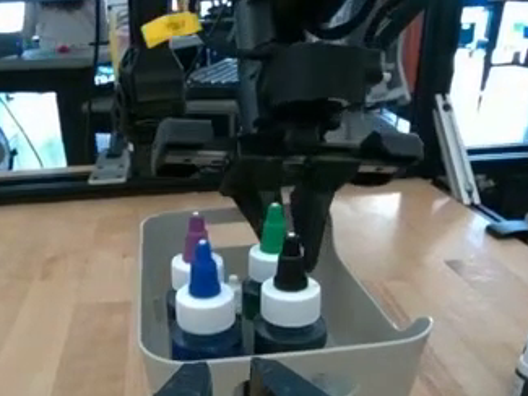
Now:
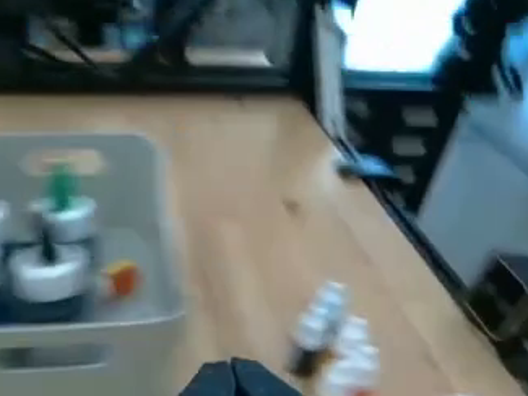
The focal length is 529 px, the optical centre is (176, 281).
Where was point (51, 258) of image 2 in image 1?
[291, 286]
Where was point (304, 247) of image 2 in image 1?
[481, 298]
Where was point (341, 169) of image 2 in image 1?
[490, 229]
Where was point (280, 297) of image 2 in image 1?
[474, 343]
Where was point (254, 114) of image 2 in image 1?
[383, 192]
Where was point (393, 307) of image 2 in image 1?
out of view
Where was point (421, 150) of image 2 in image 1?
out of view
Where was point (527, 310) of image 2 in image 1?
out of view
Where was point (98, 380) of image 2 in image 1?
out of view
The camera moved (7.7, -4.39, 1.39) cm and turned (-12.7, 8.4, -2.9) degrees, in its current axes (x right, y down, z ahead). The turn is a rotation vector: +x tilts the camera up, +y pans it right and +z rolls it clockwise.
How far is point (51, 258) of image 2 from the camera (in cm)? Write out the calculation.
In image 1: (291, 286)
Lens distortion: small
With the camera's turn undone = (291, 286) rotated by (12.7, -8.4, 2.9) degrees = (216, 172)
Disparity in x = 216 - 51 = 165 px
Pixels from centre = 216 - 176 = 40 px
Depth = (focal length * move right - pixels from centre * move ahead) / disparity = (529 * 7.7 - 40 * 1.39) / 165 = (4073.3 - 55.6) / 165 = 4017.7 / 165 = 24.3 cm
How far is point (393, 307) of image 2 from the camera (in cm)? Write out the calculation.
In image 1: out of view, so can't triangulate
Depth by eye ≈ 37.7 cm
